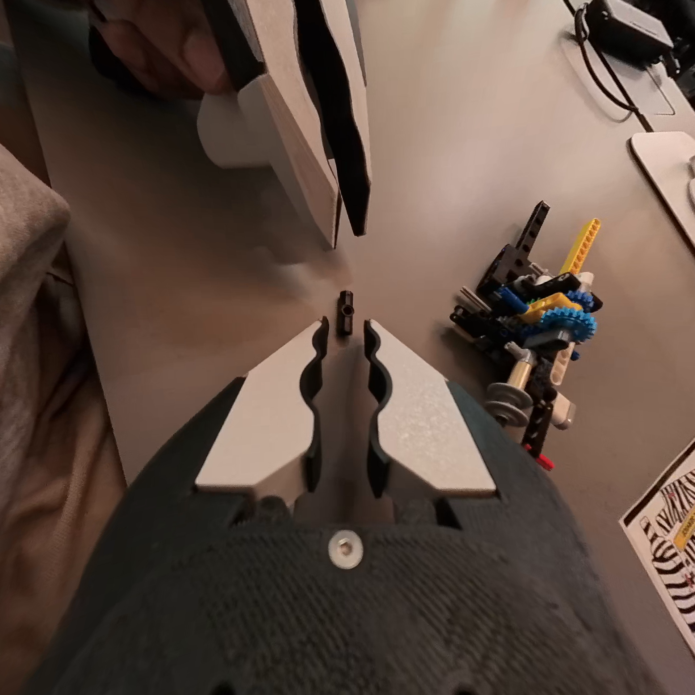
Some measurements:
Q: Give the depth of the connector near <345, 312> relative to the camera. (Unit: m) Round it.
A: 0.16
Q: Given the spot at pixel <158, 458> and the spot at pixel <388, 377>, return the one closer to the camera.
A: spot at pixel <158, 458>
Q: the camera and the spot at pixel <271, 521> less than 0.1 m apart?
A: Yes.
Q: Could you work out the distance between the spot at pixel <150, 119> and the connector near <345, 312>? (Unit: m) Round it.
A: 0.15
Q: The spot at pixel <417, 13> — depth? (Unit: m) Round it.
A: 0.27
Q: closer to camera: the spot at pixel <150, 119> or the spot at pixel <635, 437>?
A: spot at pixel <150, 119>
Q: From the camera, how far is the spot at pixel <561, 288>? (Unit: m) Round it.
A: 0.15
